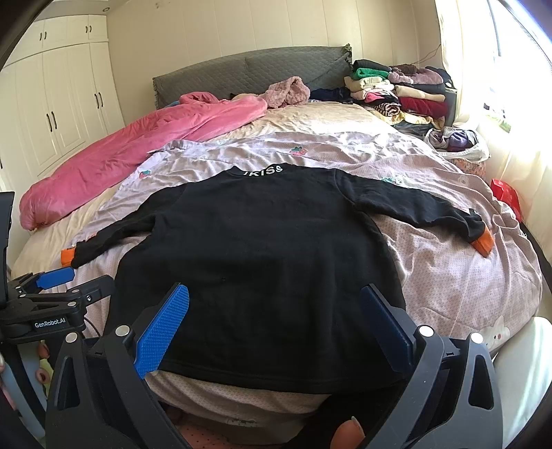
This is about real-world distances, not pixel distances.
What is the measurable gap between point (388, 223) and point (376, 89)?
64.35 inches

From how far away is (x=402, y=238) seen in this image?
282 millimetres

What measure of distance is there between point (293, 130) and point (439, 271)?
0.819 meters

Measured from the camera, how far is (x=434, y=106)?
3.844ft

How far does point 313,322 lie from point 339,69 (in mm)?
2241

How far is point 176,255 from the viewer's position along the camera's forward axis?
0.295m

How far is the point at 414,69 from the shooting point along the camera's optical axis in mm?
1157

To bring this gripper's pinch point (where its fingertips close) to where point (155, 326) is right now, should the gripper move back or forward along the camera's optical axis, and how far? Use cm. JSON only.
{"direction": "back", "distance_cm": 5.6}

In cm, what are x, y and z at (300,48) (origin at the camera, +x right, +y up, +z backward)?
(27.1, 183.3, -158.8)

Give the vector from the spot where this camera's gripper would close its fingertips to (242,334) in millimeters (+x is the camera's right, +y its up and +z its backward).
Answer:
(-37, -85, -86)

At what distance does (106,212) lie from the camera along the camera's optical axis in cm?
48.3

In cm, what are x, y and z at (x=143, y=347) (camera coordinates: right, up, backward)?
(-5.1, -4.7, -6.0)

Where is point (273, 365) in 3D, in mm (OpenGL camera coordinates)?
(-1, -146, -189)

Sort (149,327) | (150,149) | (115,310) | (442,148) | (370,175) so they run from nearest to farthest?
(149,327), (115,310), (370,175), (150,149), (442,148)

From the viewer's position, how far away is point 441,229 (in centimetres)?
27.2

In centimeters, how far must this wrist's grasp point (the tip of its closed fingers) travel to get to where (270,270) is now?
13.8

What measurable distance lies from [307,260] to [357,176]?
280mm

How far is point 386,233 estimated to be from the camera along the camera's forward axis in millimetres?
298

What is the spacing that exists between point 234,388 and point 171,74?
8.640ft

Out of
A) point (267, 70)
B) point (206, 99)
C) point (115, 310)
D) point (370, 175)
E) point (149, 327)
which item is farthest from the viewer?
point (267, 70)

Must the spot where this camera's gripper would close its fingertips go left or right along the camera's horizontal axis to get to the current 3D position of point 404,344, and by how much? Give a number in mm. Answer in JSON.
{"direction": "right", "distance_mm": 49}

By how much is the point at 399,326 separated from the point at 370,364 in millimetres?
153

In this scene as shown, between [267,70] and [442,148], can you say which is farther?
[267,70]

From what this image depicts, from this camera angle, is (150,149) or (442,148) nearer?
(150,149)

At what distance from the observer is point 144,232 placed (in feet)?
1.194

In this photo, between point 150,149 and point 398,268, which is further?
point 150,149

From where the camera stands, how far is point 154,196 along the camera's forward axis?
440mm
